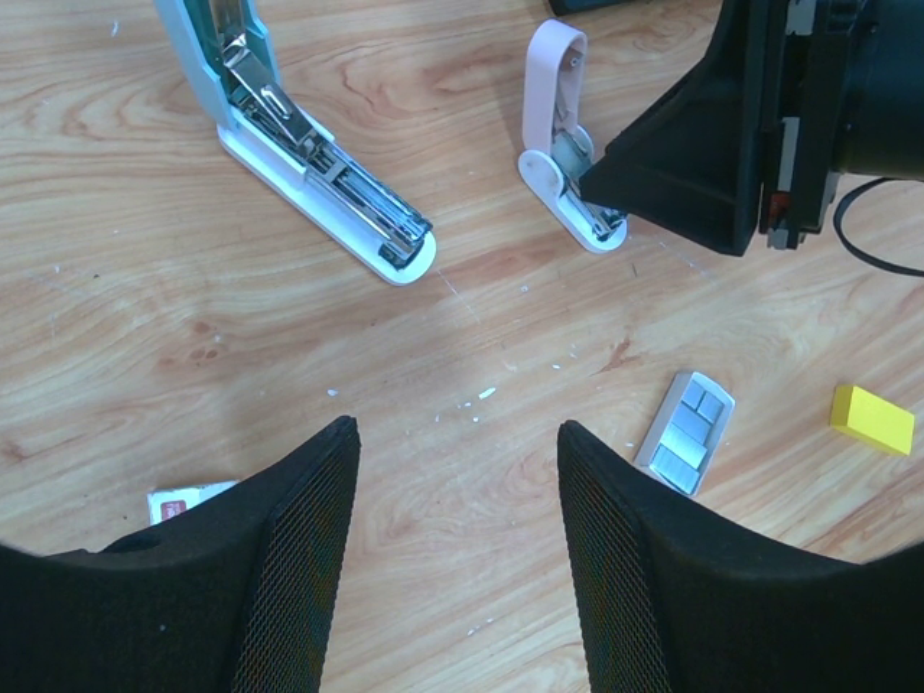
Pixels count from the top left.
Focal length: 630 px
the blue stapler at (332, 195) horizontal offset from tool tip - 2.1 inches to the left
fingertip plane to the blue stapler at (332, 195) - 5.0 inches
